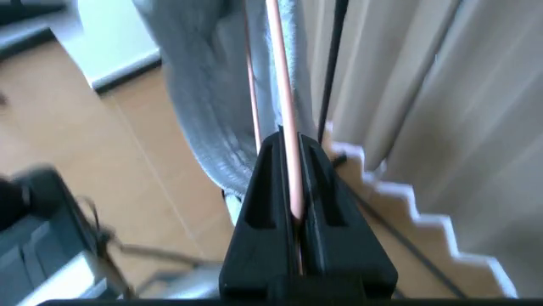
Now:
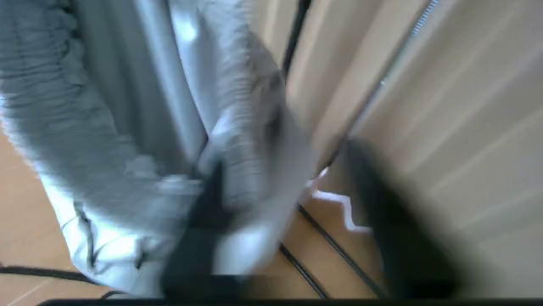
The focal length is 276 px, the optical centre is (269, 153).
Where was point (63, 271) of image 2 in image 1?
[163, 254]
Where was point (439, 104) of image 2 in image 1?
[494, 84]
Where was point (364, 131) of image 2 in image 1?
[419, 121]
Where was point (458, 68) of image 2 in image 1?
[509, 46]
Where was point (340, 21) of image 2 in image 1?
[382, 20]
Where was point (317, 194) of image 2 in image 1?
[379, 188]
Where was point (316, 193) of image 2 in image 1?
[378, 188]
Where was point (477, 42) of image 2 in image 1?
[525, 16]
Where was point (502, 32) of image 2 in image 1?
out of view
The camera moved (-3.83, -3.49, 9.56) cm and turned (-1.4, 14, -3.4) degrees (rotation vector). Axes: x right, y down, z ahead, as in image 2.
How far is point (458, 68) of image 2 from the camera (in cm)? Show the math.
Same point in image 1: (509, 46)
Lens distortion: small
Without the rotation = (509, 46) rotated by (1.4, -14, 3.4) degrees = (416, 66)
Parallax in x = 416 - 458 = -42 px
Pixels from centre = 416 - 269 = 147 px
Depth = (focal length * move right - pixels from centre * move ahead) / parallax = (276 * (-3.83) - 147 * 9.56) / (-42) = (-1057.08 - 1405.32) / (-42) = -2462.4 / (-42) = 58.6 cm
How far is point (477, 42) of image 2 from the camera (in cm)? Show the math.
Same point in image 1: (525, 16)
Lens distortion: small
Without the rotation = (525, 16) rotated by (1.4, -14, 3.4) degrees = (429, 42)
Parallax in x = 429 - 477 = -48 px
Pixels from centre = 429 - 269 = 160 px
Depth = (focal length * move right - pixels from centre * move ahead) / parallax = (276 * (-3.83) - 160 * 9.56) / (-48) = (-1057.08 - 1529.6) / (-48) = -2586.68 / (-48) = 53.9 cm
